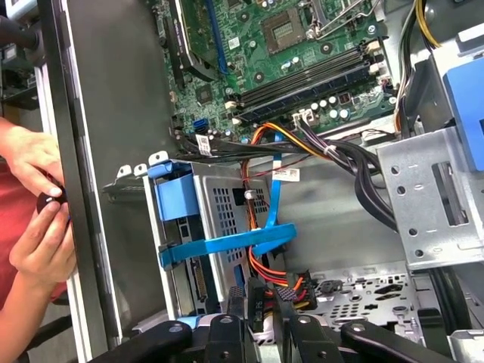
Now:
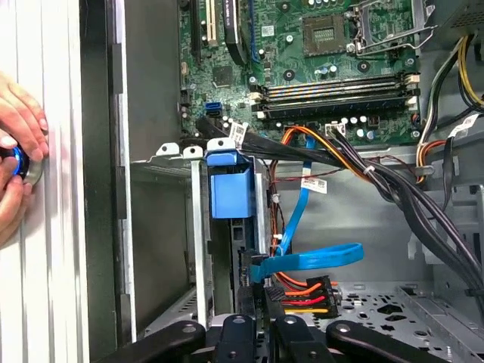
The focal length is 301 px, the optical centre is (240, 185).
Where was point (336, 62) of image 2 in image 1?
[299, 52]
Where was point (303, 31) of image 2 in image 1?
[264, 33]
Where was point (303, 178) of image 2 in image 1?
[274, 171]
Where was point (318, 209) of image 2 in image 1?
[315, 197]
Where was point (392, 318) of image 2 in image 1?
[383, 298]
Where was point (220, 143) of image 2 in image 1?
[157, 157]
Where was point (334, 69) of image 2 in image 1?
[296, 59]
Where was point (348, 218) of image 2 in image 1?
[345, 202]
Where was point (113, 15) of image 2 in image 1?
[71, 78]
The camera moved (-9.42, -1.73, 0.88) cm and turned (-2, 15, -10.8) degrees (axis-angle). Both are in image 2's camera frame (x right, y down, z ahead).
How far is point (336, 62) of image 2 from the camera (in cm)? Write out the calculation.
Match in image 1: (299, 52)
Lens distortion: small
Corrected for the turn = (299, 52) rotated by (2, -15, 10.8) degrees = (245, 49)
Shift in x = 245 - 336 = -91 px
Pixels from centre = 245 - 240 = 5 px
Depth = (focal length * move right - pixels from centre * move ahead) / shift = (301 * (-9.42) - 5 * 0.88) / (-91) = (-2835.42 - 4.4) / (-91) = -2839.82 / (-91) = 31.2 cm
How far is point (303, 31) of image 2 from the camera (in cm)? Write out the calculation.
Match in image 1: (264, 33)
Lens distortion: small
Corrected for the turn = (264, 33) rotated by (2, -15, 10.8) degrees = (215, 19)
Shift in x = 215 - 303 = -88 px
Pixels from centre = 215 - 240 = -25 px
Depth = (focal length * move right - pixels from centre * move ahead) / shift = (301 * (-9.42) - (-25) * 0.88) / (-88) = (-2835.42 - (-22)) / (-88) = -2813.42 / (-88) = 32.0 cm
